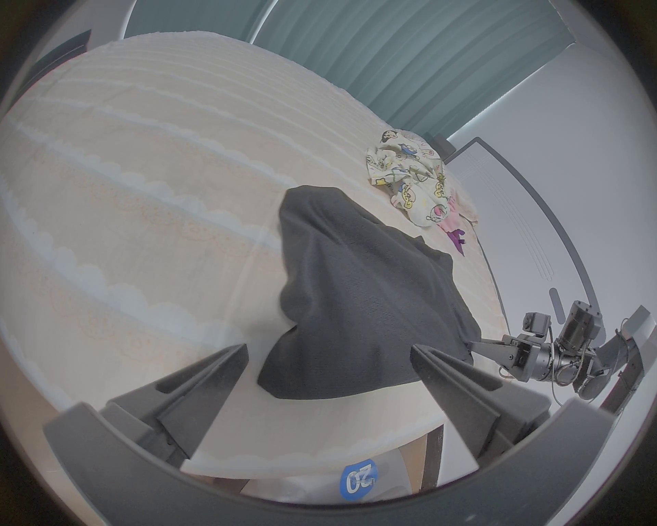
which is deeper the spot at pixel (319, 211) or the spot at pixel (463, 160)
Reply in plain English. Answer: Of the two, the spot at pixel (319, 211) and the spot at pixel (463, 160), the farther is the spot at pixel (463, 160).
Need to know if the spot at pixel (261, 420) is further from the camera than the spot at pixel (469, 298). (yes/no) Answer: No
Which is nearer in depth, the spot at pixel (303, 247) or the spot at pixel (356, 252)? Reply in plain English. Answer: Between the spot at pixel (303, 247) and the spot at pixel (356, 252), the one more in the foreground is the spot at pixel (303, 247).
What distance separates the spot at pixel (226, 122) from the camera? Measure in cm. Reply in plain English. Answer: The z-distance from the camera to the spot at pixel (226, 122) is 15.9 centimeters.
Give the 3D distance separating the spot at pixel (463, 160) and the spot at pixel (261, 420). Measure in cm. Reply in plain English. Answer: Measured in 3D, the distance from the spot at pixel (463, 160) to the spot at pixel (261, 420) is 160.2 centimeters.
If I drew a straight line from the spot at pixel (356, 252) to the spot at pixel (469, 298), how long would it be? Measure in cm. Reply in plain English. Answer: The spot at pixel (356, 252) and the spot at pixel (469, 298) are 40.9 centimeters apart.
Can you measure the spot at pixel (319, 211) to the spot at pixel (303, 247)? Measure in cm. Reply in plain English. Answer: Taking depth into account, the spot at pixel (319, 211) and the spot at pixel (303, 247) are 3.6 centimeters apart.
